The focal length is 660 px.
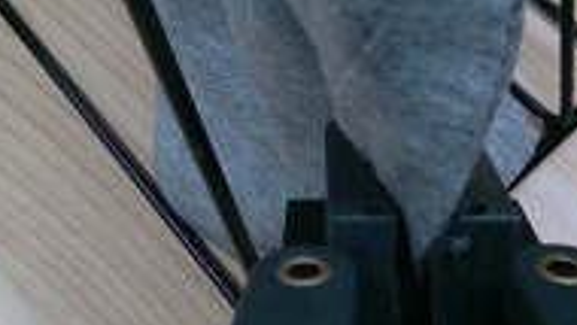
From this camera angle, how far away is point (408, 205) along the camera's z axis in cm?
8.3

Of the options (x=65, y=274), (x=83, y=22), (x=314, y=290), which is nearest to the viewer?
(x=314, y=290)

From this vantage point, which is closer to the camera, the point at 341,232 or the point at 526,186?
the point at 341,232

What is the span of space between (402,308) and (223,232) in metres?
0.078

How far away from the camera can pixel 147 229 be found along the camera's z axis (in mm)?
163

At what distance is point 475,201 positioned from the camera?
7.9cm

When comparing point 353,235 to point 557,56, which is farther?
point 557,56

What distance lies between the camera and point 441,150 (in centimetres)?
7.8

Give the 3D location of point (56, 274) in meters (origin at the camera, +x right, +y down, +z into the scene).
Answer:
(-0.053, 0.025, 0.158)

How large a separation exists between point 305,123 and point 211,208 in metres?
0.053

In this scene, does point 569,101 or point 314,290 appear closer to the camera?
point 314,290

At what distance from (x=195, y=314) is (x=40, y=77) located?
0.076 meters

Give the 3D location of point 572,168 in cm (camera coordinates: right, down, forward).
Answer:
(7.7, 0.2, 17.4)

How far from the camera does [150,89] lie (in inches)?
7.03

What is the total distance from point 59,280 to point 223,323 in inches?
1.53

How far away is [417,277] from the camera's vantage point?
0.086m

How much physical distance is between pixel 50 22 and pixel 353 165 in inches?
5.09

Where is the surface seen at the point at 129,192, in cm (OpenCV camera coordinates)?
(-3.9, 0.7, 16.7)

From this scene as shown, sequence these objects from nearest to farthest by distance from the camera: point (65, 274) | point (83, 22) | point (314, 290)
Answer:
1. point (314, 290)
2. point (65, 274)
3. point (83, 22)

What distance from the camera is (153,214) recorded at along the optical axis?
165mm

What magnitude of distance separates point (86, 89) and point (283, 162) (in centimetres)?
6.9

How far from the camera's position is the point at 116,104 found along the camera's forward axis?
17.7 centimetres

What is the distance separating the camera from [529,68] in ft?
0.619
